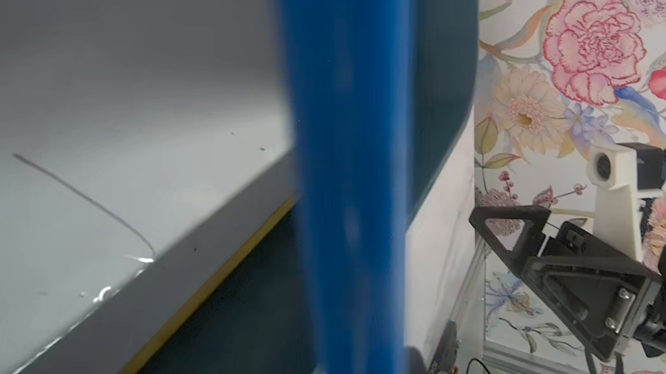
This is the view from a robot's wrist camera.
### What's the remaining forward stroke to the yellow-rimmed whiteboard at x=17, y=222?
The yellow-rimmed whiteboard at x=17, y=222: 3.1 cm.

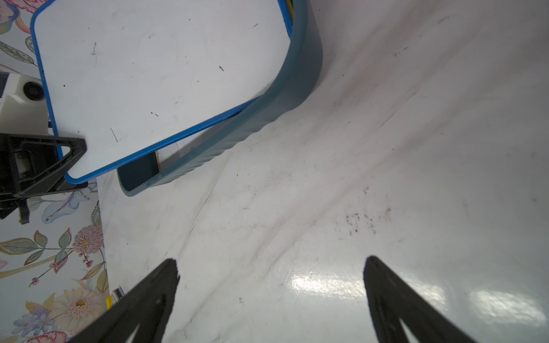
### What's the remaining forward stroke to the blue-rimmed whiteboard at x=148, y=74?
The blue-rimmed whiteboard at x=148, y=74: 15.1 cm.

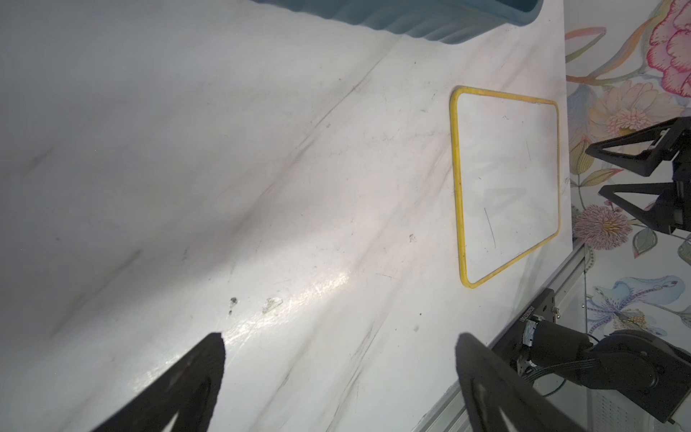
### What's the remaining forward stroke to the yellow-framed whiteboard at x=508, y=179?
The yellow-framed whiteboard at x=508, y=179: 24.5 cm.

